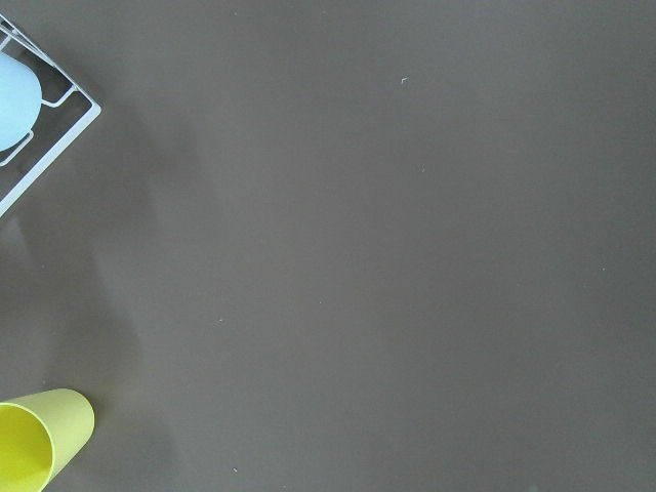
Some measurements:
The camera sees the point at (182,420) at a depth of 422 millimeters.
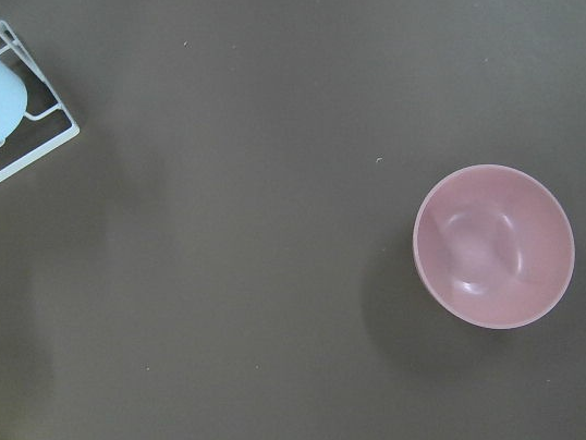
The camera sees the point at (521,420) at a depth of 426 millimeters.
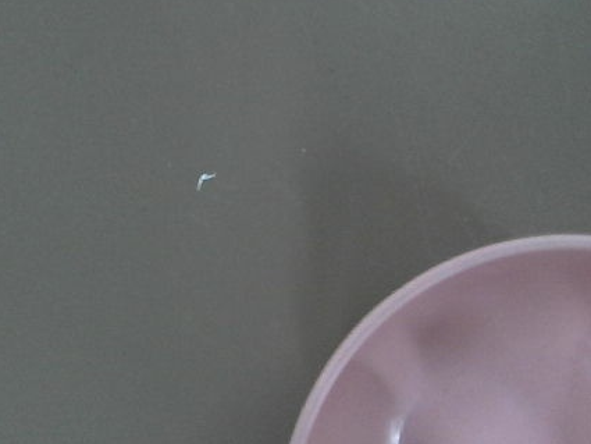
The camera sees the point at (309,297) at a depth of 204 millimeters.
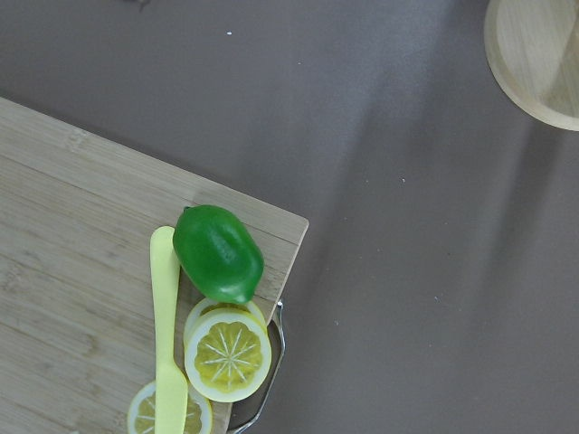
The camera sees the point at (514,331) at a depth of 307 millimeters.
